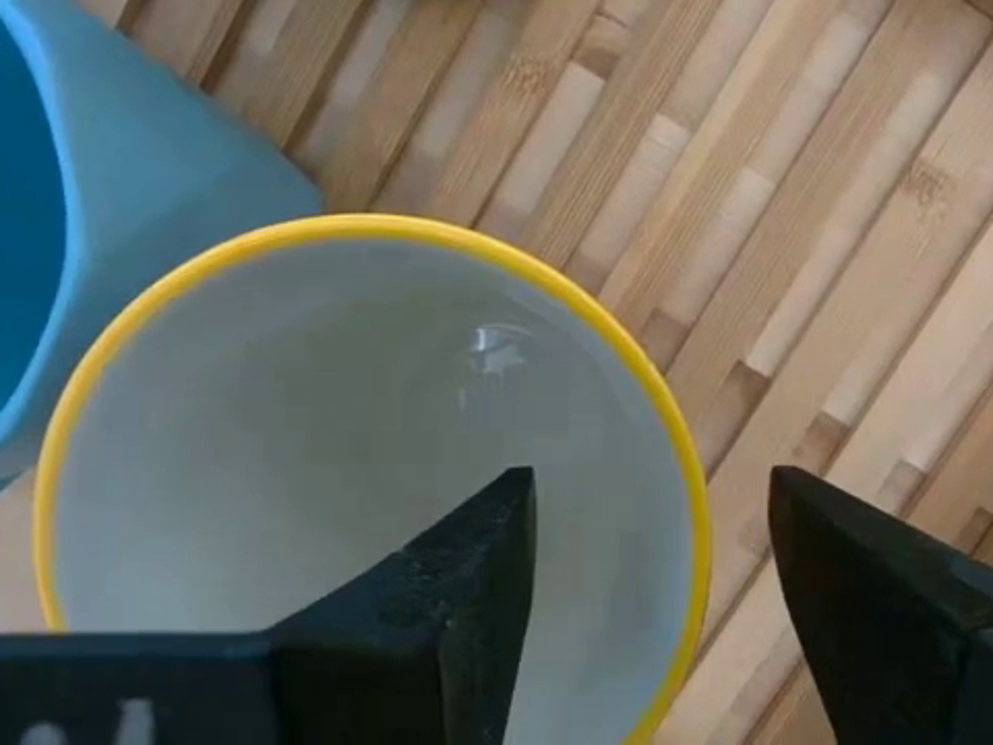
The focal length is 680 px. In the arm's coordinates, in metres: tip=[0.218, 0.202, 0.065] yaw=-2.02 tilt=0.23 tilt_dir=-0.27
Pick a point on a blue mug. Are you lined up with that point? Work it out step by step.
Blue mug: at (3, 249)
Going straight down, the gripper lands at: (649, 404)
Error right in the image ≈ -0.158 m
Error up in the image ≈ 0.042 m
Image right, in the arm's axes = (cos(yaw), sin(yaw)) = (cos(-2.02), sin(-2.02)) = (-0.434, -0.901)
Image up, in the arm's axes = (-sin(yaw), cos(yaw)) = (0.901, -0.434)
Move = error right × image right + error up × image up = -0.158 × (-0.434, -0.901) + 0.042 × (0.901, -0.434) = (0.106, 0.124) m
Target = tip + move = (0.218, 0.202) + (0.106, 0.124) = (0.324, 0.326) m
Length of the move = √(0.106² + 0.124²) = 0.163 m
Lined up (within 0.02 m)? 0.163 ≥ 0.02, so no
